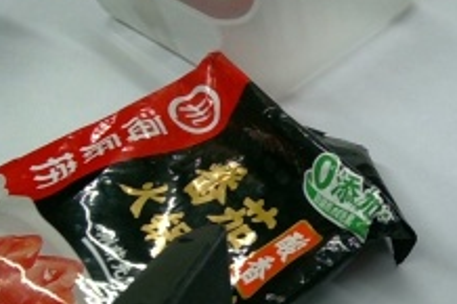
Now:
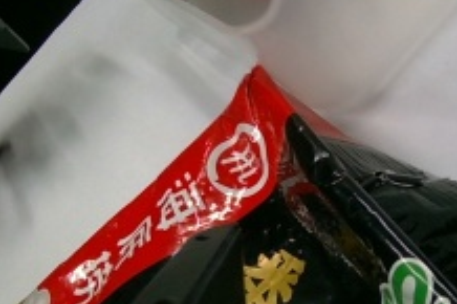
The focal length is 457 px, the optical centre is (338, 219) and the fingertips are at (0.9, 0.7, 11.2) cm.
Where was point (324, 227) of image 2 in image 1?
[263, 148]
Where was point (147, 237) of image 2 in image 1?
[118, 144]
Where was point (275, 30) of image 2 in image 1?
[242, 29]
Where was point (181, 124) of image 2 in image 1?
[115, 92]
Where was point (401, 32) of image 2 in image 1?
[315, 57]
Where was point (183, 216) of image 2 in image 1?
[150, 135]
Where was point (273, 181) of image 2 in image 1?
[223, 125]
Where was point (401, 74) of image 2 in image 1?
[309, 85]
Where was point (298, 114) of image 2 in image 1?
[254, 83]
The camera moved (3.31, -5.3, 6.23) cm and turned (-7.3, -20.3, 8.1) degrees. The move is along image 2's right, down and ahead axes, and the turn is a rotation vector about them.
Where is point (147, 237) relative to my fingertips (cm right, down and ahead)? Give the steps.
Same point in image 1: (118, 144)
Lens distortion: small
Corrected for the turn = (118, 144) rotated by (7.3, 20.3, -8.1) degrees = (280, 112)
Shift in x = 280 - 147 = 133 px
Pixels from centre = 280 - 338 = -58 px
Depth = (focal length * move right - pixels from centre * move ahead) / shift = (457 * 3.31 - (-58) * 6.23) / 133 = (1512.67 - (-361.34)) / 133 = 1874.01 / 133 = 14.1 cm
Right of the camera = (x - centre x) * depth / focal length = (147 - 338) * 14.1 / 457 = -5.9 cm
Down from the camera = (y - centre y) * depth / focal length = (237 - 219) * 14.1 / 457 = 0.6 cm
Offset = (right, down, depth) - fingertips = (-5.9, 0.6, 14.1) - (0.9, 0.7, 11.2) = (-6.8, -0.1, 2.9) cm
Would the fingertips close on that exact spot? no
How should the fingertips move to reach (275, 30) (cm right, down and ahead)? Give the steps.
Same point in image 1: (242, 29)
Lens distortion: small
Corrected for the turn = (242, 29) rotated by (7.3, 20.3, -8.1) degrees = (373, -34)
Shift in x = 373 - 275 = 98 px
Pixels from centre = 373 - 338 = 35 px
Depth = (focal length * move right - pixels from centre * move ahead) / shift = (457 * 3.31 - 35 * 6.23) / 98 = (1512.67 - 218.05) / 98 = 1294.62 / 98 = 13.2 cm
Right of the camera = (x - centre x) * depth / focal length = (275 - 338) * 13.2 / 457 = -1.8 cm
Down from the camera = (y - centre y) * depth / focal length = (30 - 219) * 13.2 / 457 = -5.5 cm
Offset = (right, down, depth) - fingertips = (-1.8, -5.5, 13.2) - (0.9, 0.7, 11.2) = (-2.7, -6.2, 2.0) cm
Would the fingertips close on that exact spot? no
